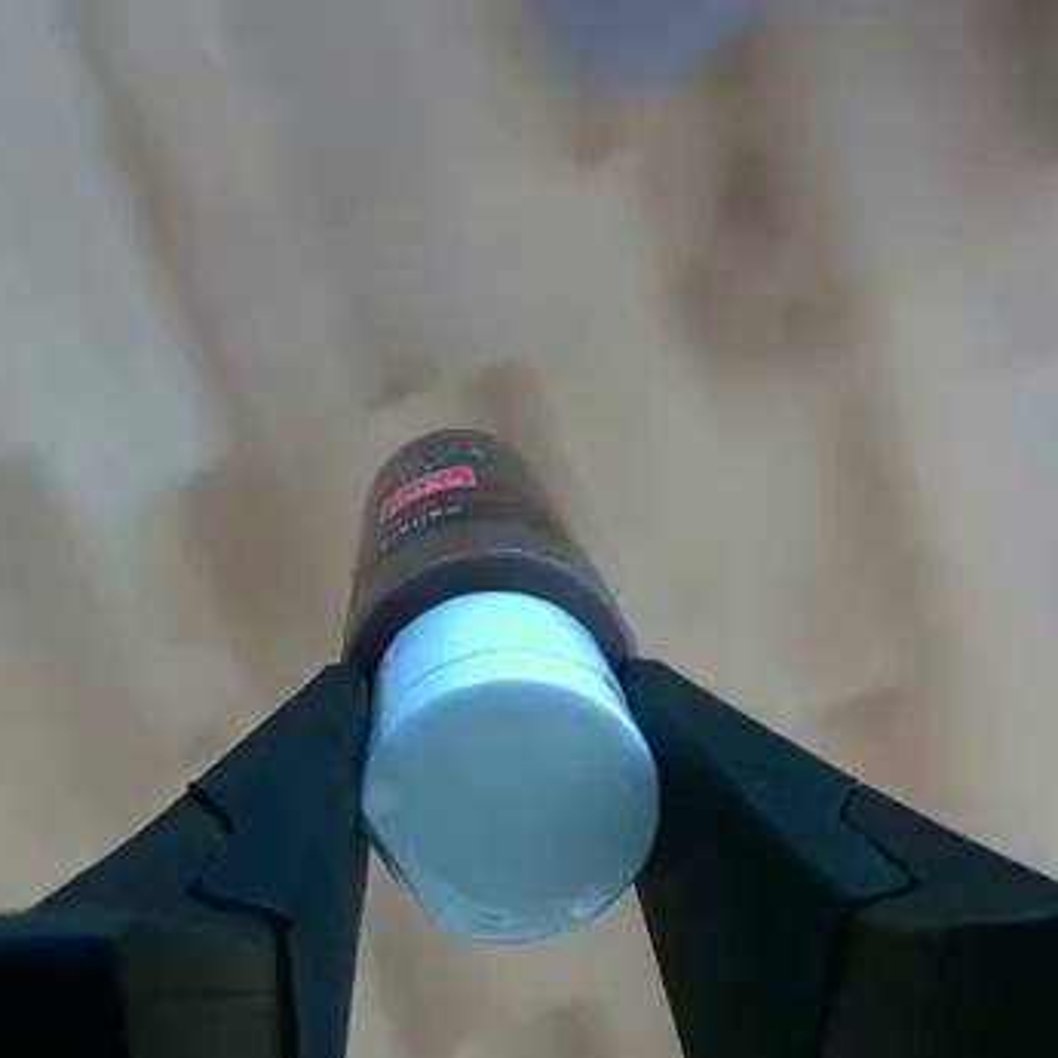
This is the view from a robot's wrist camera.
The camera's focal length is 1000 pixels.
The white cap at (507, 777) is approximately 2.5cm in width.
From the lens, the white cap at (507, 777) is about 8.7cm away.
